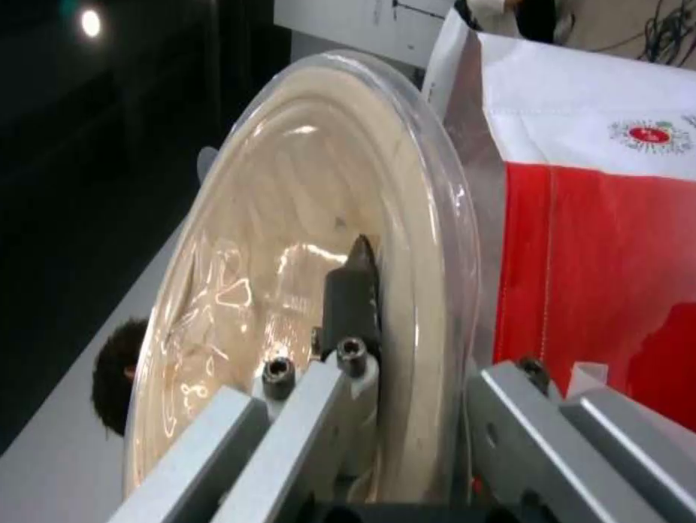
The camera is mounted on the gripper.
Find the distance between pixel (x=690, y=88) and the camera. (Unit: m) 0.29m.
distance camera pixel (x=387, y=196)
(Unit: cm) 12cm.
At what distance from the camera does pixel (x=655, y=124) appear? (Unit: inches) 10in.
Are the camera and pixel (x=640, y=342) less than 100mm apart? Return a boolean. False
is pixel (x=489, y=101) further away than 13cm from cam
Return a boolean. True
